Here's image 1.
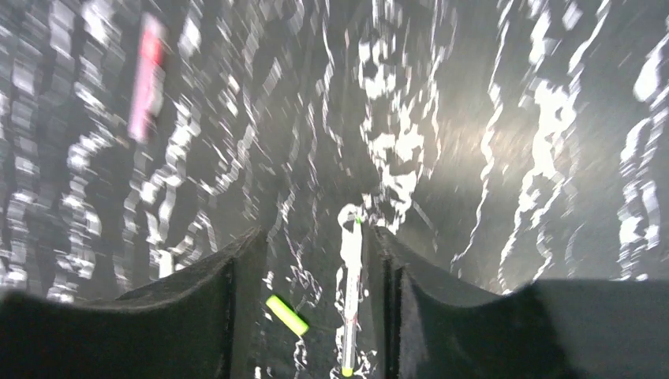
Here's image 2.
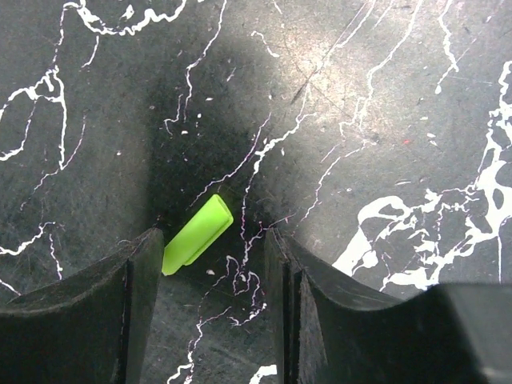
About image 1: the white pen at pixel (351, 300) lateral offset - 1 in to the right
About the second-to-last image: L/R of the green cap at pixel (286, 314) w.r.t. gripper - left
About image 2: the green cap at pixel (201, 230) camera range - 6 in
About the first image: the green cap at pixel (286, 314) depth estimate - 12 in
